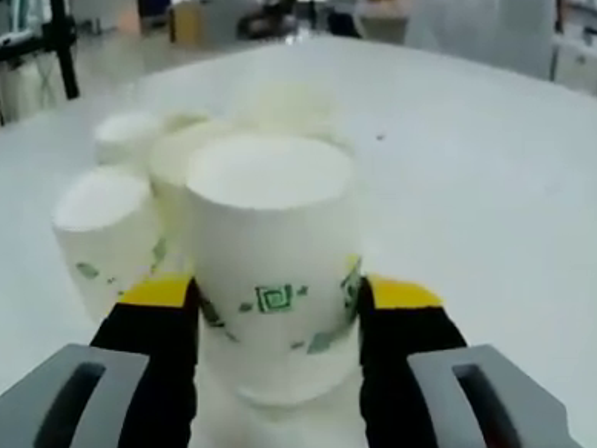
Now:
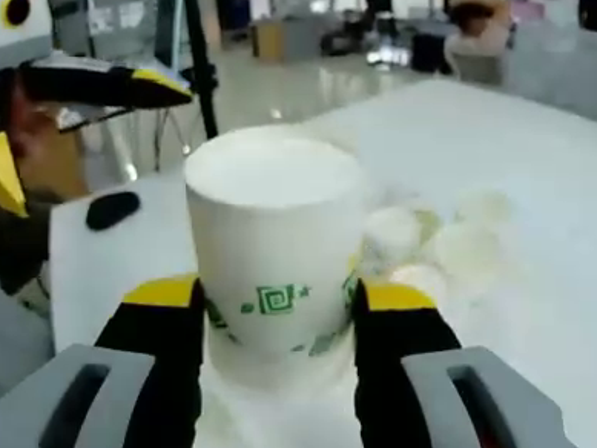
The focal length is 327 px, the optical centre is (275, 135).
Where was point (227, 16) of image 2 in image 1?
[147, 2]
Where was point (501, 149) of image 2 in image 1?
[382, 85]
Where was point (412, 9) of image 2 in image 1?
out of view
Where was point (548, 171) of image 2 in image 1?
[444, 104]
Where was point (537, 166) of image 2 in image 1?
[429, 100]
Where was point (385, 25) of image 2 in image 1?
[305, 8]
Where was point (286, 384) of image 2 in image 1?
moved
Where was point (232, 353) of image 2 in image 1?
moved
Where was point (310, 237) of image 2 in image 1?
moved
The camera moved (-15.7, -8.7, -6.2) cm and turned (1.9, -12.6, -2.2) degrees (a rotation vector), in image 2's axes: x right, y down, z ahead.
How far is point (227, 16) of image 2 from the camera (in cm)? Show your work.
Same point in image 1: (147, 2)
Lens distortion: too large to triangulate
Estimated depth ≈ 539.2 cm
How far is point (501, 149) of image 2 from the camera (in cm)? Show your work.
Same point in image 1: (382, 85)
Lens distortion: too large to triangulate
Estimated depth ≈ 54.2 cm
